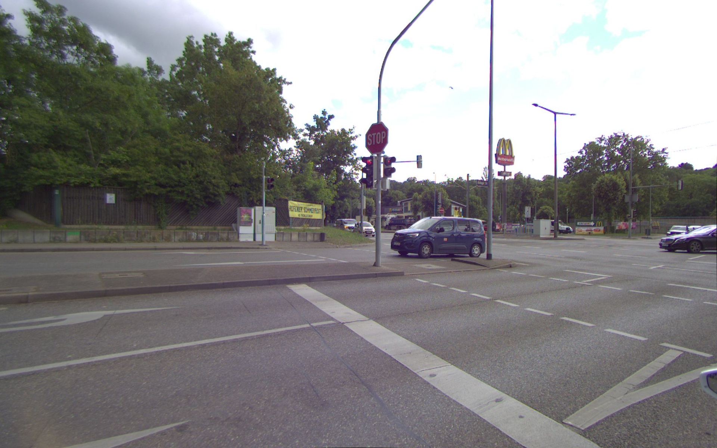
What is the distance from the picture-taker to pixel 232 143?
2182cm

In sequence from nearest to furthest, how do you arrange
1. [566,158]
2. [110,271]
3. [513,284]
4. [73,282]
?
[73,282] < [110,271] < [513,284] < [566,158]

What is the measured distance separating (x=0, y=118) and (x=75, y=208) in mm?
5266

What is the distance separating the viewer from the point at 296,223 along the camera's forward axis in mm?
24904

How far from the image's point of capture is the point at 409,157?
96.3ft

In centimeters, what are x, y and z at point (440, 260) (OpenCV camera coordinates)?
(287, 117, 1338)

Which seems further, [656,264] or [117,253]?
[656,264]

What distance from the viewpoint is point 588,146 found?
6278cm

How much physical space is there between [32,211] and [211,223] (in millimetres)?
7345

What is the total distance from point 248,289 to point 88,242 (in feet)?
38.5

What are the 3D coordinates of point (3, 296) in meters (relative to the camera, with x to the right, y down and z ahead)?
(-5.47, 1.03, 5.61)

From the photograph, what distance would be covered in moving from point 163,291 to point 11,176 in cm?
1483

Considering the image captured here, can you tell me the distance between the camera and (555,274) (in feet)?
35.8

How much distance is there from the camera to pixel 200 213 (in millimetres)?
19171

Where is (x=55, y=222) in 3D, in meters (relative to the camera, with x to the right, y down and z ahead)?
(-13.27, -0.17, 15.95)

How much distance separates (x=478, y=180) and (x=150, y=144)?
15.6m

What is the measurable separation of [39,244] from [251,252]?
7437 millimetres

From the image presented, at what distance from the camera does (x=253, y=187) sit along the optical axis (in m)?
20.8

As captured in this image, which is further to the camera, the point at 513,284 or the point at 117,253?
the point at 117,253

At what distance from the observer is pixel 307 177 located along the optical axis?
26327 mm

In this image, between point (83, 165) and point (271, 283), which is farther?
point (83, 165)

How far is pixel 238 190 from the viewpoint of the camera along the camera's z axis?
20.1 m

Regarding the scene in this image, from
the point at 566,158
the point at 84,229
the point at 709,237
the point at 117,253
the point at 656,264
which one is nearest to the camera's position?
the point at 117,253
